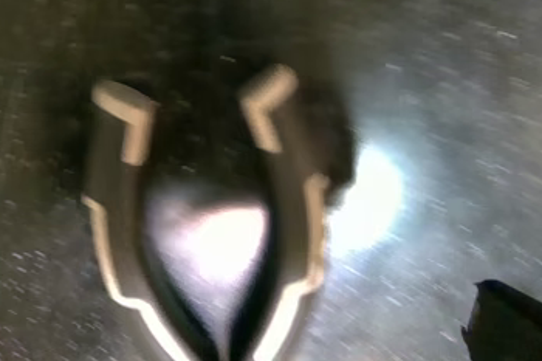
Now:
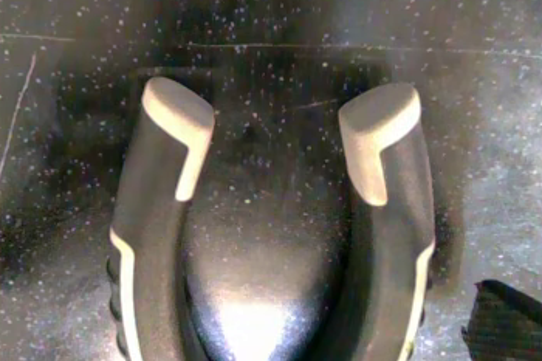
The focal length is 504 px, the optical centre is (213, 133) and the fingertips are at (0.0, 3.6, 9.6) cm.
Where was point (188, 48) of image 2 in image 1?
[127, 59]
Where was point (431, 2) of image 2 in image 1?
[295, 6]
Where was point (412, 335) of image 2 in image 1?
[315, 248]
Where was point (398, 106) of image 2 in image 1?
[276, 80]
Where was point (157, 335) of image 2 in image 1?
[130, 273]
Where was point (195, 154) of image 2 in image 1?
[138, 129]
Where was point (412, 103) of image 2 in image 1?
[288, 77]
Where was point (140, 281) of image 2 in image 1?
[112, 232]
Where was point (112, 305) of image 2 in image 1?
[92, 256]
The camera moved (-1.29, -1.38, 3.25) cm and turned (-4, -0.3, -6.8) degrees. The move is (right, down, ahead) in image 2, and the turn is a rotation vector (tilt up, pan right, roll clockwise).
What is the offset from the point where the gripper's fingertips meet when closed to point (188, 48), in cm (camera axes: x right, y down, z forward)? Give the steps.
In image 1: (127, 59)
Lens distortion: small
Corrected for the turn = (127, 59) rotated by (4, 0.3, 6.8) degrees = (140, 13)
Shift in x = 140 − 188 = -48 px
Pixels from centre = 140 − 213 = -73 px
Depth = (focal length × move right − pixels from centre × move ahead) / shift = (504 × (-1.29) − (-73) × 3.25) / (-48) = (-650.16 − (-237.25)) / (-48) = -412.91 / (-48) = 8.6 cm
Right of the camera = (x − centre x) × depth / focal length = (188 − 213) × 8.6 / 504 = -0.4 cm
Down from the camera = (y − centre y) × depth / focal length = (48 − 133) × 8.6 / 504 = -1.5 cm
Offset = (right, down, depth) − fingertips = (-0.4, -1.5, 8.6) − (0.0, 3.6, 9.6) = (-0.4, -5.1, -1.0) cm
If I closed now, would that point be between the fingertips? no
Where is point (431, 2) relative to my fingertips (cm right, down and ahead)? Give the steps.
In image 1: (295, 6)
Lens distortion: small
Corrected for the turn = (295, 6) rotated by (4, 0.3, 6.8) degrees = (316, -21)
Shift in x = 316 − 431 = -115 px
Pixels from centre = 316 − 213 = 103 px
Depth = (focal length × move right − pixels from centre × move ahead) / shift = (504 × (-1.29) − 103 × 3.25) / (-115) = (-650.16 − 334.75) / (-115) = -984.91 / (-115) = 8.6 cm
Right of the camera = (x − centre x) × depth / focal length = (431 − 213) × 8.6 / 504 = 3.7 cm
Down from the camera = (y − centre y) × depth / focal length = (2 − 133) × 8.6 / 504 = -2.2 cm
Offset = (right, down, depth) − fingertips = (3.7, -2.2, 8.6) − (0.0, 3.6, 9.6) = (3.7, -5.8, -1.0) cm
If I closed now, would that point be between the fingertips? no
